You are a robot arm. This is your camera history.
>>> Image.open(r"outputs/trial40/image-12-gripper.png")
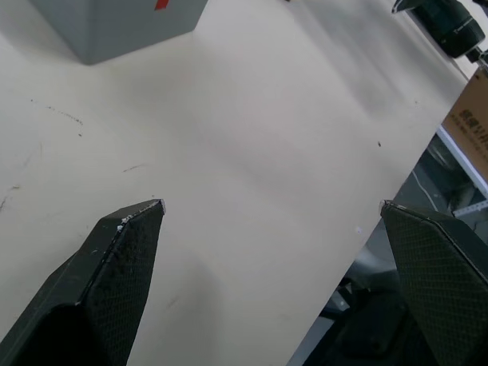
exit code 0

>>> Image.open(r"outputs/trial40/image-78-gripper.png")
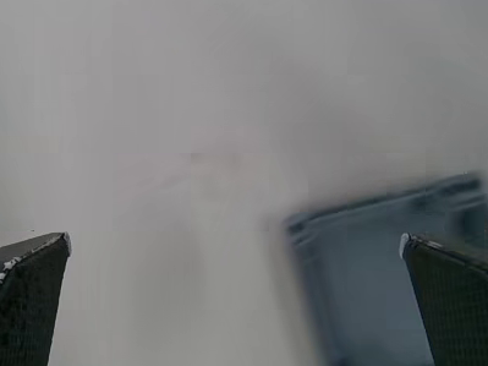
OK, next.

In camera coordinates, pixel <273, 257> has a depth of 190 millimeters.
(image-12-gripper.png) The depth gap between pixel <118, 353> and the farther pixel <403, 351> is 209 millimeters.
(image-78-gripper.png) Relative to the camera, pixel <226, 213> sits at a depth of 195 millimeters.
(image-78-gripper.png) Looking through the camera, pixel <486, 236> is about 192 millimeters away.
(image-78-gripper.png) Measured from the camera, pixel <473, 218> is 194 millimeters away.
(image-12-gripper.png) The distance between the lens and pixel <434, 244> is 72 millimeters.
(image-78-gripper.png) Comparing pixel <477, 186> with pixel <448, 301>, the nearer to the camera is pixel <448, 301>.
